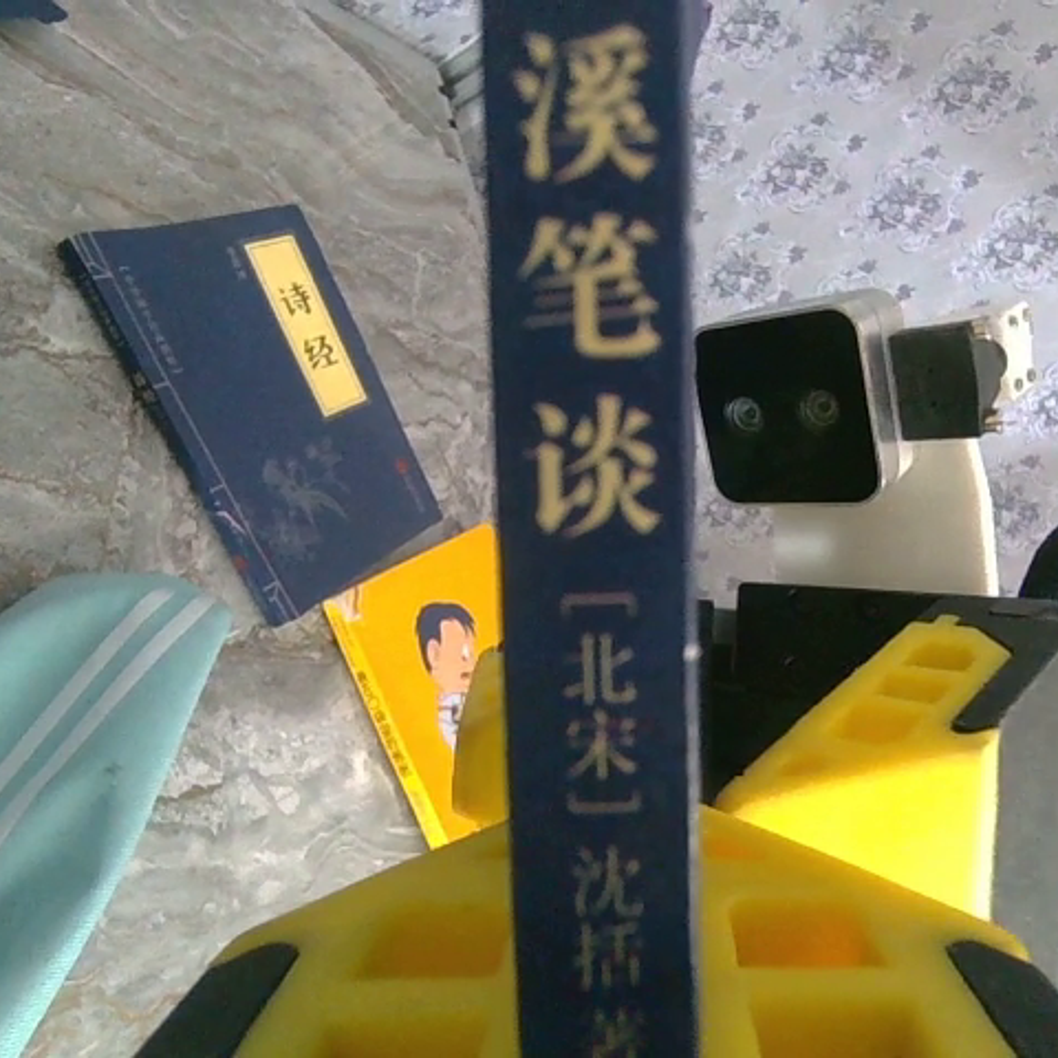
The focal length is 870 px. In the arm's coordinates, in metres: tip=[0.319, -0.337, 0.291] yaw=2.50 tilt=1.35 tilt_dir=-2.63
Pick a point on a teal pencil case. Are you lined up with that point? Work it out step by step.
Teal pencil case: pixel (20, 772)
Where the gripper would land if lowered vertically: left of the picture
Offset right in the picture ≈ 0.043 m
Offset up in the picture ≈ 0.062 m
Picture right, in the arm's axes = (cos(yaw), sin(yaw)) = (cos(2.50), sin(2.50)) = (-0.801, 0.598)
Picture up, in the arm's axes = (-sin(yaw), cos(yaw)) = (-0.598, -0.801)
Move = offset right × picture right + offset up × picture up = 0.043 × (-0.801, 0.598) + 0.062 × (-0.598, -0.801) = (-0.072, -0.024) m
Goal = tip + move = (0.319, -0.337) + (-0.072, -0.024) = (0.247, -0.361) m
Length of the move = √((-0.072)² + (-0.024)²) = 0.076 m
Lined up (within 0.02 m)? 0.076 ≥ 0.02, so no
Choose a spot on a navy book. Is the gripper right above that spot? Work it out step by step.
Navy book: pixel (589, 441)
Where the gripper would land if lowered vertically: left of the picture
Offset right in the picture ≈ -0.052 m (measured in the arm's xy plane; from this camera angle, the point appears right of the landing spot)
Offset up in the picture ≈ 0.003 m
Picture right, in the arm's axes = (cos(yaw), sin(yaw)) = (cos(2.50), sin(2.50)) = (-0.801, 0.598)
Picture up, in the arm's axes = (-sin(yaw), cos(yaw)) = (-0.598, -0.801)
Move = offset right × picture right + offset up × picture up = -0.052 × (-0.801, 0.598) + 0.003 × (-0.598, -0.801) = (0.040, -0.033) m
Goal = tip + move = (0.319, -0.337) + (0.040, -0.033) = (0.359, -0.370) m
Length of the move = √(0.040² + (-0.033)²) = 0.052 m
Lined up (within 0.02 m)? 0.052 ≥ 0.02, so no
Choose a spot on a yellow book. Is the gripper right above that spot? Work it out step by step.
Yellow book: pixel (411, 673)
Where the gripper would land if lowered vertically: left of the picture
Offset right in the picture ≈ 0.224 m
Offset up in the picture ≈ 0.182 m
Picture right, in the arm's axes = (cos(yaw), sin(yaw)) = (cos(2.50), sin(2.50)) = (-0.801, 0.598)
Picture up, in the arm's axes = (-sin(yaw), cos(yaw)) = (-0.598, -0.801)
Move = offset right × picture right + offset up × picture up = 0.224 × (-0.801, 0.598) + 0.182 × (-0.598, -0.801) = (-0.288, -0.012) m
Goal = tip + move = (0.319, -0.337) + (-0.288, -0.012) = (0.031, -0.349) m
Length of the move = √((-0.288)² + (-0.012)²) = 0.288 m
Lined up (within 0.02 m)? 0.288 ≥ 0.02, so no
